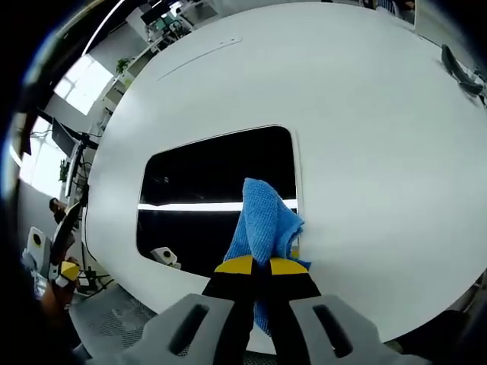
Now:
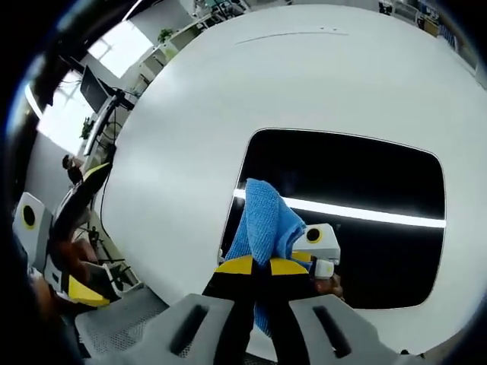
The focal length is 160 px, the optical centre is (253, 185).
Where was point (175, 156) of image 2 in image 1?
[118, 185]
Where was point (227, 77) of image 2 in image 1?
[145, 116]
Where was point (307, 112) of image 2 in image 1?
[176, 135]
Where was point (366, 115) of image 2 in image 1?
[216, 119]
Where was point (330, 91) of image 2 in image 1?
[196, 109]
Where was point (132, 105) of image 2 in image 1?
[97, 144]
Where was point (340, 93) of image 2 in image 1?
[202, 108]
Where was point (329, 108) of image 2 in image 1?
[190, 125]
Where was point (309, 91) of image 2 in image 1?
[183, 115]
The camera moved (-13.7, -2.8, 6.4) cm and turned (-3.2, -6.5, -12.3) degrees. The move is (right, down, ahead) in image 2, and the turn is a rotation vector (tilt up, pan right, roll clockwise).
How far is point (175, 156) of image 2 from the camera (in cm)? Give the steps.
In image 1: (118, 185)
Lens distortion: too large to triangulate
Depth by eye ≈ 22.6 cm
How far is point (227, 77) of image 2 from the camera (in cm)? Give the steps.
In image 1: (145, 116)
Lens distortion: too large to triangulate
Depth by eye ≈ 25.2 cm
